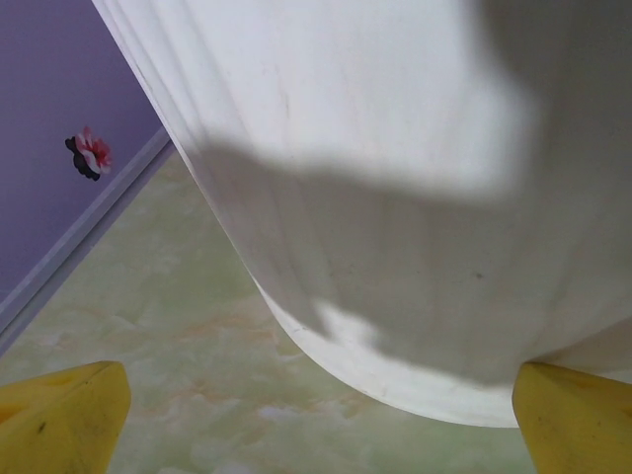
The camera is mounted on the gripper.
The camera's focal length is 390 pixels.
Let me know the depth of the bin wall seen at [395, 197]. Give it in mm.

I'd say 57 millimetres.

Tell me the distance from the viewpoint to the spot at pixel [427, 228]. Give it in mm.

Around 60 millimetres.

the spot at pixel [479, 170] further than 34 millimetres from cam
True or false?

true

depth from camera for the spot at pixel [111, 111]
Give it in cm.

The spot at pixel [111, 111] sits about 33.8 centimetres away.

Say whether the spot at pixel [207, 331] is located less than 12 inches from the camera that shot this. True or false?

true

